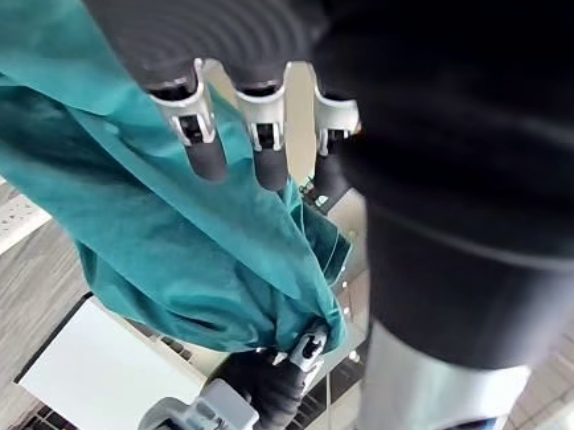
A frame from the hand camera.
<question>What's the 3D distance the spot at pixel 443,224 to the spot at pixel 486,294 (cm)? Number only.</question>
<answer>1.8</answer>
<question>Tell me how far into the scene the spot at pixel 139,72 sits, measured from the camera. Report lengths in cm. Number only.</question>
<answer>10.4</answer>
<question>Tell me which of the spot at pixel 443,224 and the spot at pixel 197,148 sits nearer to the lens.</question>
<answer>spot at pixel 443,224</answer>
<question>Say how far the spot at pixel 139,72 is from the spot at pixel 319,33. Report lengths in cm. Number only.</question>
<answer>5.2</answer>
